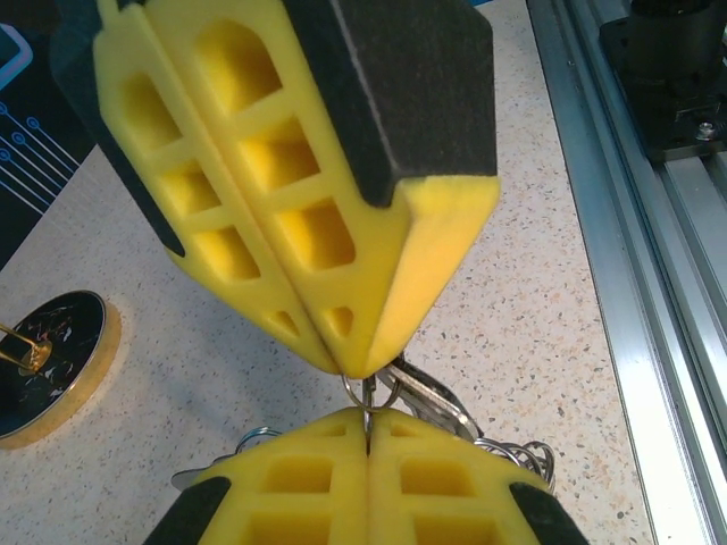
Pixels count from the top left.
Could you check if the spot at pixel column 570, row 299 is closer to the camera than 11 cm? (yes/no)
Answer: No.
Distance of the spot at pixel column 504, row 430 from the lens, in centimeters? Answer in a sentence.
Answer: The camera is 24.8 cm from the spot at pixel column 504, row 430.
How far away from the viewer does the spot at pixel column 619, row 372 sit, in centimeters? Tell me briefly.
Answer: About 24.8 cm from the camera.
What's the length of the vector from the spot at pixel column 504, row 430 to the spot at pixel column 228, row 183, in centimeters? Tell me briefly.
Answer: Around 23.4 cm.
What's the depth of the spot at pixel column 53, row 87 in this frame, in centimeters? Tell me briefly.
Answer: Roughly 69.2 cm.
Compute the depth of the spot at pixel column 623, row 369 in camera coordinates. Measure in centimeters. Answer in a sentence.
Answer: The camera is 24.8 cm from the spot at pixel column 623, row 369.
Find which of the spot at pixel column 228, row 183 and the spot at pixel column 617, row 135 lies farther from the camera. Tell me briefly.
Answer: Looks like the spot at pixel column 617, row 135.
